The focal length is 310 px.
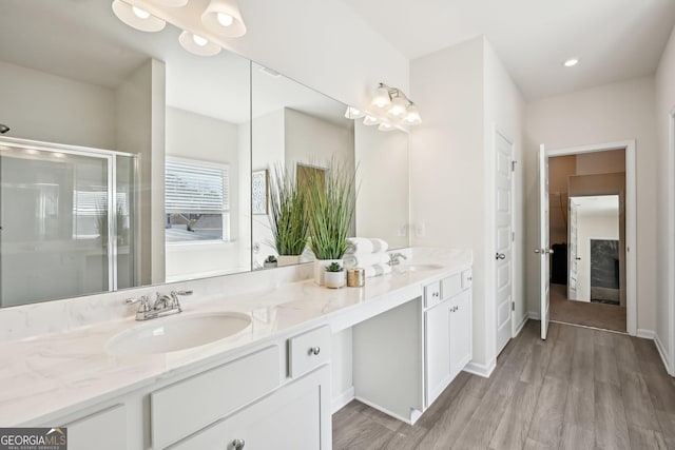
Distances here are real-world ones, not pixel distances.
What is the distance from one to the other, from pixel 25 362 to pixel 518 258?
13.0 ft

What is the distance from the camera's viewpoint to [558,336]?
330 centimetres

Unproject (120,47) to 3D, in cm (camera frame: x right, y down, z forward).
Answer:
(-81, -66, 116)

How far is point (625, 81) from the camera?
3334mm

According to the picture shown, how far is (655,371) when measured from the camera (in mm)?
2482

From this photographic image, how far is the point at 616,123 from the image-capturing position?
133 inches

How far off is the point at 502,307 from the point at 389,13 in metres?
2.70

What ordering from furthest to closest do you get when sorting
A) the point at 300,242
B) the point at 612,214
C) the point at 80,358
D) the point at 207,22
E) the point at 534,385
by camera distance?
1. the point at 612,214
2. the point at 534,385
3. the point at 300,242
4. the point at 207,22
5. the point at 80,358

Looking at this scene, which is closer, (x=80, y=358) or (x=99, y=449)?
(x=99, y=449)

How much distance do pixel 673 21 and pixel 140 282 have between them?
154 inches

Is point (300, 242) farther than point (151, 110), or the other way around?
point (300, 242)

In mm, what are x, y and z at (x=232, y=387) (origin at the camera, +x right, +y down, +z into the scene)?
(-296, 458, 869)

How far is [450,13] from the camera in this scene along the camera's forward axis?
7.27 feet

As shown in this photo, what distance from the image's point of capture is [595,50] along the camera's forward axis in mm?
2734

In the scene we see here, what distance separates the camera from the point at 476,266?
2.53m

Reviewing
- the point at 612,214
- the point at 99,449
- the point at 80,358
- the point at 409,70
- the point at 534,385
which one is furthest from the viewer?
the point at 612,214

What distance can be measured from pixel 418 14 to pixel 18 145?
2.39 m

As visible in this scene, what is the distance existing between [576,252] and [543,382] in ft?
11.7

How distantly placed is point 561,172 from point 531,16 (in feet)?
12.6

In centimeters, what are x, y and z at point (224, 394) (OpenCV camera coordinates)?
(-31, 47, 85)

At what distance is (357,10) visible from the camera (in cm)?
219

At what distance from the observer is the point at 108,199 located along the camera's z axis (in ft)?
3.64

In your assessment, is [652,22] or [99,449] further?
[652,22]
